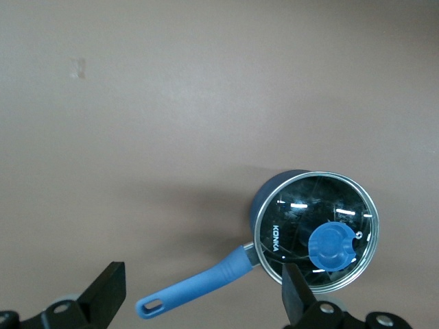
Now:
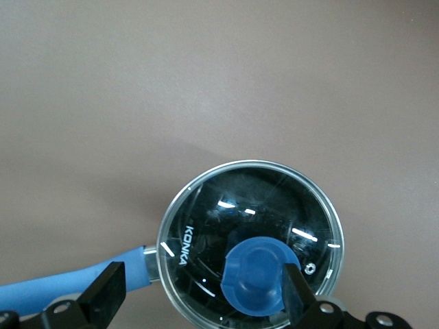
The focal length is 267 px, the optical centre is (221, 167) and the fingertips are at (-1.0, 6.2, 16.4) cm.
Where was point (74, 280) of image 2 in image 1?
[208, 276]
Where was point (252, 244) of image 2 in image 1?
[323, 227]
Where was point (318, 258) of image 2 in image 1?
[360, 226]
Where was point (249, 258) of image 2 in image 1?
[322, 237]
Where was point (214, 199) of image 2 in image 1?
[287, 204]
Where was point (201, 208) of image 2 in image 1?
[280, 212]
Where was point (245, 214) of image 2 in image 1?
[310, 210]
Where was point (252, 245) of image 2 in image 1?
[323, 228]
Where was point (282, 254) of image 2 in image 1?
[343, 230]
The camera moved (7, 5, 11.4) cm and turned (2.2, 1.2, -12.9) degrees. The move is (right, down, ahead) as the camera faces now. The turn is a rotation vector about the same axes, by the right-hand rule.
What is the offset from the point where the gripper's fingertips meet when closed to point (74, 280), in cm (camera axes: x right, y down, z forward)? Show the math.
In image 1: (208, 276)
Lens distortion: small
Corrected for the turn = (208, 276) rotated by (-2.2, -1.2, 12.9) degrees = (177, 282)
Shift in x = 177 - 74 = 103 px
Pixels from centre = 177 - 221 = -44 px
Depth = (focal length · move right - pixels from centre · move ahead) / shift = (267 · 7 - (-44) · 11.4) / 103 = (1869 - (-501.6)) / 103 = 2370.6 / 103 = 23.0 cm
Right of the camera ≈ -12.9 cm
Down from the camera ≈ 9.9 cm
From the fingertips = (right, down, depth) - fingertips = (-12.9, 9.9, 23.0) - (-1.0, 6.2, 16.4) = (-11.9, 3.7, 6.6) cm
Between the fingers? no
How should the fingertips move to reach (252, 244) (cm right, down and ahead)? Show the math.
In image 1: (323, 227)
Lens distortion: small
Corrected for the turn = (323, 227) rotated by (-2.2, -1.2, 12.9) degrees = (301, 258)
Shift in x = 301 - 252 = 49 px
Pixels from centre = 301 - 221 = 80 px
Depth = (focal length · move right - pixels from centre · move ahead) / shift = (267 · 7 - 80 · 11.4) / 49 = (1869 - 912) / 49 = 957 / 49 = 19.5 cm
Right of the camera = (x - centre x) · depth / focal length = (252 - 221) · 19.5 / 267 = 2.3 cm
Down from the camera = (y - centre y) · depth / focal length = (244 - 167) · 19.5 / 267 = 5.6 cm
From the fingertips = (right, down, depth) - fingertips = (2.3, 5.6, 19.5) - (-1.0, 6.2, 16.4) = (3.3, -0.6, 3.1) cm
Between the fingers? no
